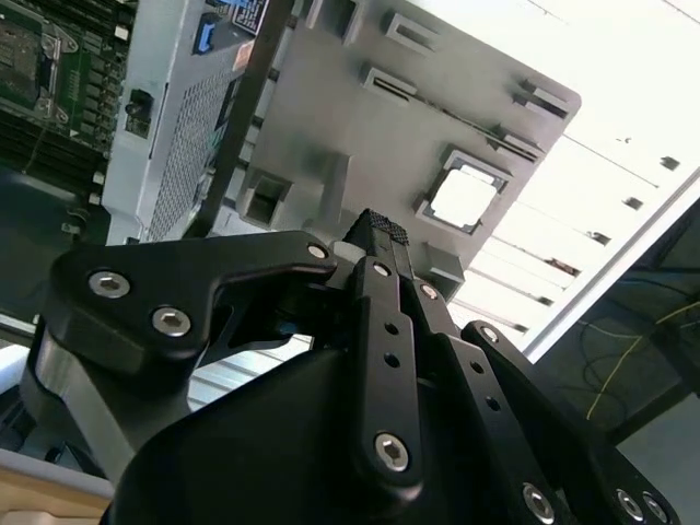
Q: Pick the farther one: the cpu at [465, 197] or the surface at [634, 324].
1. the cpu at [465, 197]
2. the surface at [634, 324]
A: 2.
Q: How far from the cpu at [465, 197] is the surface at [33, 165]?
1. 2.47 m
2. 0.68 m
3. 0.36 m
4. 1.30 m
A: 3.
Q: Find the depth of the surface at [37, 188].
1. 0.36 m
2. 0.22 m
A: 1.
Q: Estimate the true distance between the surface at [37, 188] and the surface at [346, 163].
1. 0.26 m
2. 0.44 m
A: 1.
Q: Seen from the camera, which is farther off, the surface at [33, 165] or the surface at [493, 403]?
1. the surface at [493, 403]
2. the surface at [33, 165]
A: 2.
